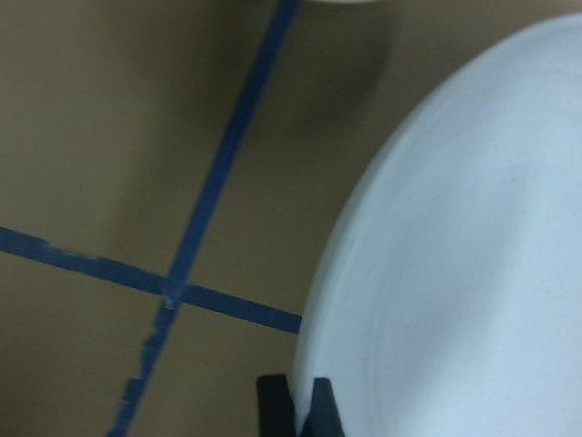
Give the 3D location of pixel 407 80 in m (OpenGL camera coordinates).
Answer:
(0.062, 0.073, -0.328)

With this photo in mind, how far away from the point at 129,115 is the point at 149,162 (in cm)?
2.3

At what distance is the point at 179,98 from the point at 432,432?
175 mm

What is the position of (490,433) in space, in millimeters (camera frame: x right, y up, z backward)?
(68, -74, -218)

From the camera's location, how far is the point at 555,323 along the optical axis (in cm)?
22.5

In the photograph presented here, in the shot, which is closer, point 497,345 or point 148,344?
point 497,345

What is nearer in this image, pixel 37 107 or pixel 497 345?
pixel 497 345

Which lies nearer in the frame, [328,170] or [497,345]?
[497,345]

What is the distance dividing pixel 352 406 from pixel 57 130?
0.169 metres

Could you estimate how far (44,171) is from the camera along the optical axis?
10.24 inches

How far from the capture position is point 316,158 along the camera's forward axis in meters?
0.314

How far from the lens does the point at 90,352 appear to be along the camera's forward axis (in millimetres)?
282

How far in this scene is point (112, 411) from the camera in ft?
0.957

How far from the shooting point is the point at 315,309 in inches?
6.58

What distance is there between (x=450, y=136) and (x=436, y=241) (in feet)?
0.112

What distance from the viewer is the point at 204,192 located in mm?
292

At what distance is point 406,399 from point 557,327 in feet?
0.216

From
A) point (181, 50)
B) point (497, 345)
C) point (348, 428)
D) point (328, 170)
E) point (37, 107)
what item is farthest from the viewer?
point (328, 170)

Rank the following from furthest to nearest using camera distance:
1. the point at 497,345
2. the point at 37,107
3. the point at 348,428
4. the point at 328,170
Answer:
the point at 328,170, the point at 37,107, the point at 497,345, the point at 348,428

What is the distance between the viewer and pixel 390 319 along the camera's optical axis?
0.646 ft

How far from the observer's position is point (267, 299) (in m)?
0.317

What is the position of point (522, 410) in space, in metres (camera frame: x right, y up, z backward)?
(0.081, -0.067, -0.224)

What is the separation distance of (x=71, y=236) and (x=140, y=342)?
0.062m
